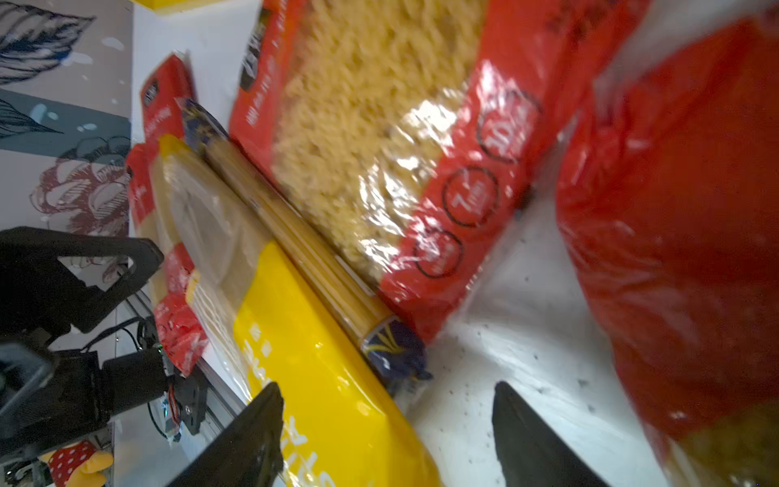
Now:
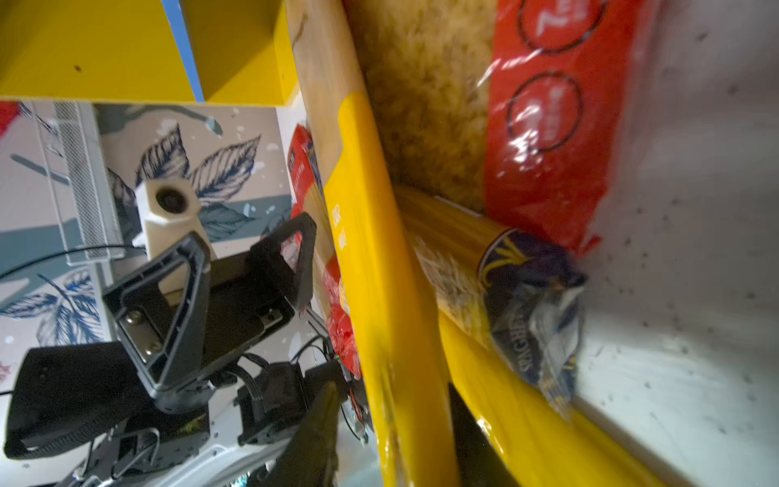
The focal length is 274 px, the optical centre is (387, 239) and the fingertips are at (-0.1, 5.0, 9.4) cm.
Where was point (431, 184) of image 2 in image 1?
[334, 241]
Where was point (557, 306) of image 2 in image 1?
[412, 396]
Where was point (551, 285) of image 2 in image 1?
[410, 375]
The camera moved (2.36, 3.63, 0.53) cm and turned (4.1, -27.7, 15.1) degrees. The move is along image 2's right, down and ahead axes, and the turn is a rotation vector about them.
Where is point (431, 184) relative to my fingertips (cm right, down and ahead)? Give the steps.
In image 1: (334, 241)
Lens distortion: small
With the camera's turn undone = (334, 241) rotated by (-4.1, 27.7, -15.1) degrees = (473, 257)
Shift in y = 257 - 184 = 73 px
Pixels from centre = 257 - 239 = 18 px
Depth = (focal length * move down - pixels from centre * move ahead) / shift = (274 * 3.63 - 18 * 0.53) / 73 = (994.62 - 9.54) / 73 = 985.08 / 73 = 13.5 cm
Right of the camera = (x - centre x) * depth / focal length = (431 - 387) * 13.5 / 274 = 2.2 cm
Down from the camera = (y - centre y) * depth / focal length = (184 - 239) * 13.5 / 274 = -2.7 cm
Offset = (right, down, depth) - fingertips = (2.2, -2.7, 13.5) - (-0.1, 5.0, 9.4) = (2.3, -7.7, 4.1) cm
Between the fingers? no
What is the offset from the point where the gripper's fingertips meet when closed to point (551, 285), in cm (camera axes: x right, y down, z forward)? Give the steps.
In image 1: (410, 375)
Lens distortion: small
With the camera's turn undone = (410, 375) rotated by (-4.1, 27.7, -15.1) degrees = (617, 401)
Shift in y = 401 - 285 = 116 px
Pixels from centre = 401 - 239 = 162 px
Depth = (focal length * move down - pixels from centre * move ahead) / shift = (274 * 3.63 - 162 * 0.53) / 116 = (994.62 - 85.86) / 116 = 908.76 / 116 = 7.8 cm
Right of the camera = (x - centre x) * depth / focal length = (551 - 387) * 7.8 / 274 = 4.7 cm
Down from the camera = (y - centre y) * depth / focal length = (285 - 239) * 7.8 / 274 = 1.3 cm
Offset = (right, down, depth) - fingertips = (4.7, 1.3, 7.8) - (-0.1, 5.0, 9.4) = (4.8, -3.7, -1.6) cm
Between the fingers? no
